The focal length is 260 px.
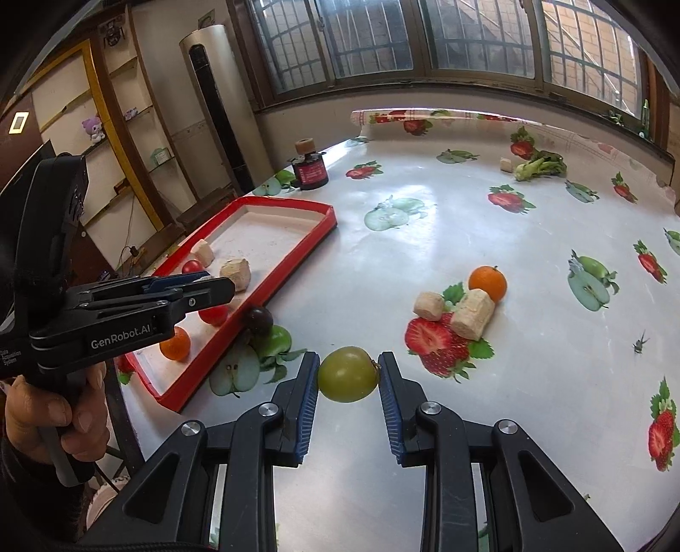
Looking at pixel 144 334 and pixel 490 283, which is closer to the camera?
pixel 144 334

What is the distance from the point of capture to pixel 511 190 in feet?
1.08

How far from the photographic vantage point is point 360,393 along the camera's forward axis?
0.342 feet

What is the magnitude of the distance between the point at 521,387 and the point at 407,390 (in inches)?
5.24

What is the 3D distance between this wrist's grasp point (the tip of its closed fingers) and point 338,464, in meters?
0.08

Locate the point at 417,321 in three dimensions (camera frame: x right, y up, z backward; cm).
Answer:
(6.0, -2.4, -21.6)

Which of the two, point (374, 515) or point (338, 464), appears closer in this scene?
point (374, 515)

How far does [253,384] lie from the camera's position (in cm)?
20.4

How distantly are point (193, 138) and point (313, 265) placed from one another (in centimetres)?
217.0

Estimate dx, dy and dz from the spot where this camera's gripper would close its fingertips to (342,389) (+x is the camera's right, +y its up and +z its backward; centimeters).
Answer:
(-0.3, -0.3, 2.7)

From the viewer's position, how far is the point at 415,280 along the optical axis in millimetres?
247

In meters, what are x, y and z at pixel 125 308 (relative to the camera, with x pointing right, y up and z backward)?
(-0.108, -0.008, -0.093)

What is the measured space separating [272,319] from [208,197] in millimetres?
1652

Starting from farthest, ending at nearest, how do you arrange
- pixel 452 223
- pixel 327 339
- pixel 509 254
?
pixel 452 223, pixel 509 254, pixel 327 339

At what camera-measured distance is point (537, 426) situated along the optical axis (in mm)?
130

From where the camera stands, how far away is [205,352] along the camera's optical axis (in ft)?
0.67

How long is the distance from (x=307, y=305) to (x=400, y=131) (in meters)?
0.54

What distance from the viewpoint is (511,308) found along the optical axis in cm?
20.0

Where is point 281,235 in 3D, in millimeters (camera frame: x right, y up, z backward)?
(-89, 78, -344)

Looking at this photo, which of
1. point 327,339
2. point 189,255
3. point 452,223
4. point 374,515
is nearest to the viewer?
point 374,515

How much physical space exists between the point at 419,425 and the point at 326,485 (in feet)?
0.39

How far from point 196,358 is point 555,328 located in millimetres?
317

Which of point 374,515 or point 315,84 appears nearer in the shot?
point 374,515

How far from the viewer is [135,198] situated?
4.668 feet

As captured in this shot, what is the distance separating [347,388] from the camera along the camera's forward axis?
0.10m

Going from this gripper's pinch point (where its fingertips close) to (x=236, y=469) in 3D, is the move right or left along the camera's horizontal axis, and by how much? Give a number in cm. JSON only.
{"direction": "left", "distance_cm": 2.7}

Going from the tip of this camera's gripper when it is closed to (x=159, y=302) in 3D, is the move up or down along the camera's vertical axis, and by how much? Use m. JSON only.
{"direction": "up", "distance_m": 0.031}
